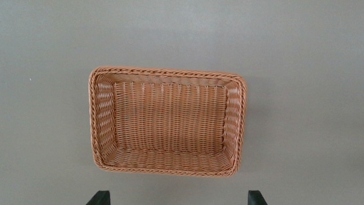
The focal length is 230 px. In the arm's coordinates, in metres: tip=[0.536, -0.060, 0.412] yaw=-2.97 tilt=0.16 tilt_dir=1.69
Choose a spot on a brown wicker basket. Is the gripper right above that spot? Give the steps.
Brown wicker basket: at (97, 117)
Where the gripper would land: (191, 91)
Gap right in the picture: about -0.214 m
Gap up in the picture: about -0.045 m
Picture right, in the arm's axes = (cos(yaw), sin(yaw)) = (cos(-2.97), sin(-2.97)) = (-0.985, -0.171)
Picture up, in the arm's axes = (-sin(yaw), cos(yaw)) = (0.171, -0.985)
Move = gap right * picture right + gap up * picture up = -0.214 * (-0.985, -0.171) + (-0.045) * (0.171, -0.985) = (0.203, 0.081) m
Goal = tip + move = (0.536, -0.060) + (0.203, 0.081) = (0.739, 0.021) m
Distance to move = sqrt(0.203^2 + 0.081^2) = 0.219 m
Lined up (within 0.02 m)? 0.219 >= 0.02, so no
